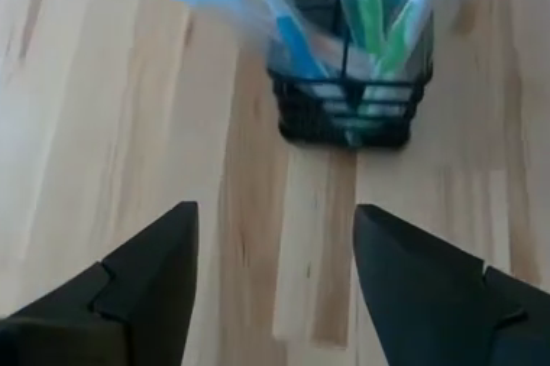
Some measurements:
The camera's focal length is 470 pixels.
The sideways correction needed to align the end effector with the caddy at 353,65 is 49 mm right.
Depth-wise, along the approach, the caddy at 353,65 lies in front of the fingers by 133 mm.
